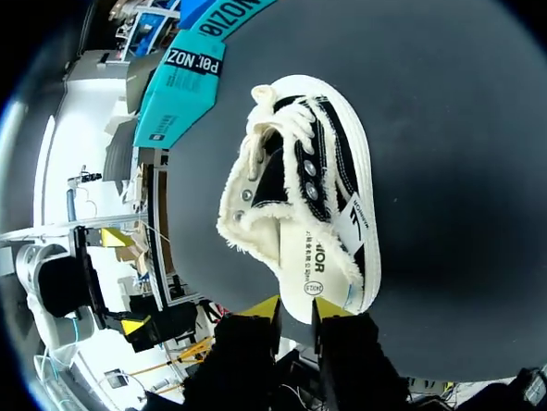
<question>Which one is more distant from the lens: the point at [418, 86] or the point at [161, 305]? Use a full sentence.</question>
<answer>Depth comparison of the point at [418, 86] and the point at [161, 305]: the farther is the point at [161, 305].</answer>
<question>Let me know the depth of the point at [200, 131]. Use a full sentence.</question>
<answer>In camera coordinates, the point at [200, 131] has a depth of 43.0 centimetres.</answer>
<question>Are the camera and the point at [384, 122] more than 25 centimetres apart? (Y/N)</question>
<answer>N.</answer>
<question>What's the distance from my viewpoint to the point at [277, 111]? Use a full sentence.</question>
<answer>The z-distance from the camera to the point at [277, 111] is 14.7 centimetres.</answer>
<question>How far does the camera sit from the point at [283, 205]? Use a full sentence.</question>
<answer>The point at [283, 205] lies at roughly 11.2 centimetres from the camera.</answer>
